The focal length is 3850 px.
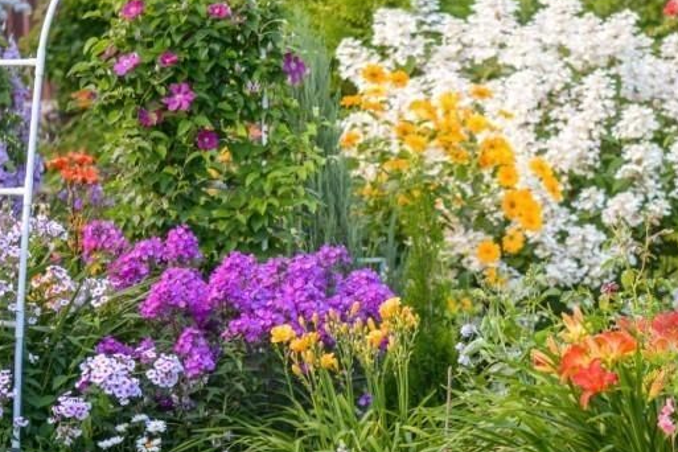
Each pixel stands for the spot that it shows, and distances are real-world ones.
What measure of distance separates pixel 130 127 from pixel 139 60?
0.94 feet

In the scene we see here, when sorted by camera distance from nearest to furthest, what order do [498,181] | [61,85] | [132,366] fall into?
[132,366] < [498,181] < [61,85]

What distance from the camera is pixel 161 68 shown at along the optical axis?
13.1 m

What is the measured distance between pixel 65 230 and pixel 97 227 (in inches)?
5.5

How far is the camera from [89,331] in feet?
40.7

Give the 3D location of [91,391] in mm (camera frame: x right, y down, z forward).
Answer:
(-754, 506, 11800)

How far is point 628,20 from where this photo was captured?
53.0 feet

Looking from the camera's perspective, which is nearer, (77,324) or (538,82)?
(77,324)

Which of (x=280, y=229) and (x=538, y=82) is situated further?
(x=538, y=82)

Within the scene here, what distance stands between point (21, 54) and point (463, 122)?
9627mm

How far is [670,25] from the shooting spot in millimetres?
21862

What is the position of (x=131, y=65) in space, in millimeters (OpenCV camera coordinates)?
(-701, -543, 13023)

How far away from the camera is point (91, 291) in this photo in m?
12.4

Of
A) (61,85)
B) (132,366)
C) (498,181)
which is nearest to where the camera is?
(132,366)

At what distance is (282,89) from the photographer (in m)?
13.5

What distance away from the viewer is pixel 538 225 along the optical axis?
1410 centimetres

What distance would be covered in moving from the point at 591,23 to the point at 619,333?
5526 mm

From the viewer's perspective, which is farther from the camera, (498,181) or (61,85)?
(61,85)

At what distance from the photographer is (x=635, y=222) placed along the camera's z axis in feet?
49.1

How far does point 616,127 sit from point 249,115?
2.71 metres

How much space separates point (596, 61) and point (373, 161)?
5.39ft

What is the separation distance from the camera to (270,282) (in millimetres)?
12425

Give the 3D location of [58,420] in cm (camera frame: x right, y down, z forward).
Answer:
(-86, 60, 1182)
